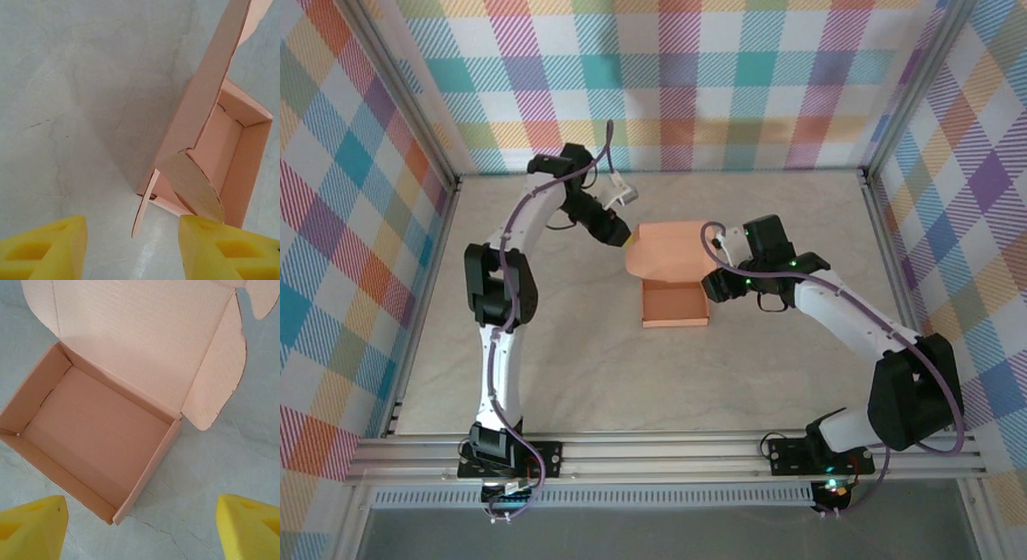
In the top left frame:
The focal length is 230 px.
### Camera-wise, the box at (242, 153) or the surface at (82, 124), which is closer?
The surface at (82, 124).

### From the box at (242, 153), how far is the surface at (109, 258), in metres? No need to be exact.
Around 0.19 m.

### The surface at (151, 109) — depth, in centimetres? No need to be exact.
Around 25 cm.

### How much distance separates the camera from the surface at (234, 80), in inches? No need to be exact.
Around 12 in.

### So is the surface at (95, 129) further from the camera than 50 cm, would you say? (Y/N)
N.

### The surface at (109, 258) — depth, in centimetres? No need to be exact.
Around 22 cm.

